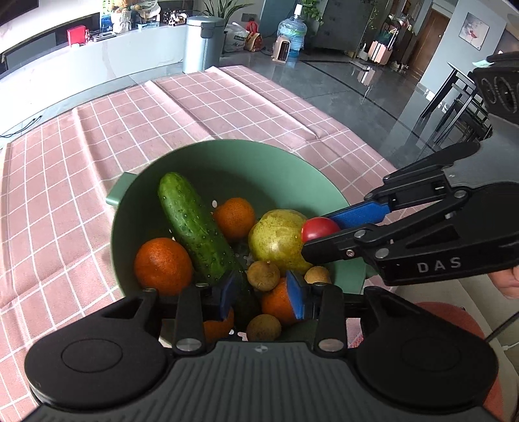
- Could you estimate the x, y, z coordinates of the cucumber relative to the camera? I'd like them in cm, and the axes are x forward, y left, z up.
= (18.3, 5.1, -0.8)
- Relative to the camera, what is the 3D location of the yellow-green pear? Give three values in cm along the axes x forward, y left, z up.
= (20.3, -1.3, -1.7)
